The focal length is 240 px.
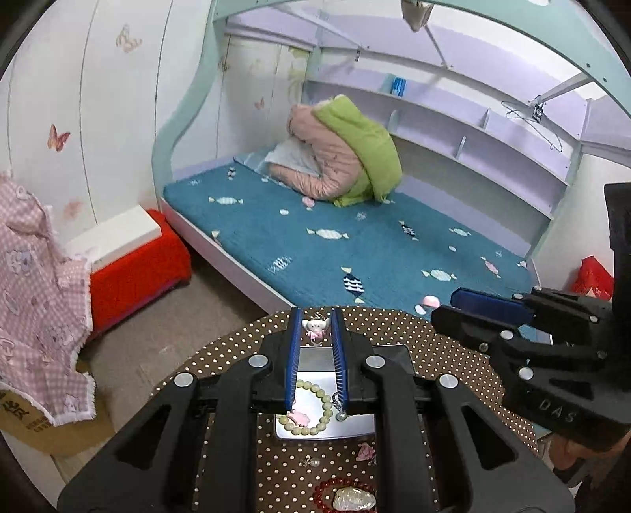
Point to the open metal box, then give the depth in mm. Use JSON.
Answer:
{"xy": [325, 432], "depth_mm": 208}

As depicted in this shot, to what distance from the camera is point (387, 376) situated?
6.8cm

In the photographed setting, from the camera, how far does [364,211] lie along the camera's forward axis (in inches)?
48.40

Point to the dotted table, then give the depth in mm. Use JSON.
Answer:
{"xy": [454, 351], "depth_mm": 312}

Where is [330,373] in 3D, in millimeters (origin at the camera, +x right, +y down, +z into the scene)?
(18, 143, 267)

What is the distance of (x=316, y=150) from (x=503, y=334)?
119.8cm

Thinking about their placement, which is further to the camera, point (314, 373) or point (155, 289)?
point (155, 289)

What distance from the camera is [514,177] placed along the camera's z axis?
1006 mm

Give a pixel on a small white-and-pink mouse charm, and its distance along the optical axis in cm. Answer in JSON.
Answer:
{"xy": [316, 328], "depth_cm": 12.6}

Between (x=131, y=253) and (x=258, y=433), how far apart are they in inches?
37.86

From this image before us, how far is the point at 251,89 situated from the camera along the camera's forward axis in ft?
3.94

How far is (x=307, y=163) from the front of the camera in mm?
1201

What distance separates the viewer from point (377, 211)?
125.2cm

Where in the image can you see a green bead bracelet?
(318, 407)

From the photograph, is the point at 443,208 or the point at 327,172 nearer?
the point at 327,172

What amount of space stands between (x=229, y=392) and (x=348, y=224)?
3.482 ft

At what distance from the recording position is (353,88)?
52.83 inches

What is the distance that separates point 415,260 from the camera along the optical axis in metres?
0.97

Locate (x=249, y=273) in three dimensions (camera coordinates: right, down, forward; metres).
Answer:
(-0.226, 0.065, 0.805)

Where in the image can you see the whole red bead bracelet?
(344, 496)

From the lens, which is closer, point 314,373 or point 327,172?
point 314,373

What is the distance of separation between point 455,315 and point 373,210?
1192mm
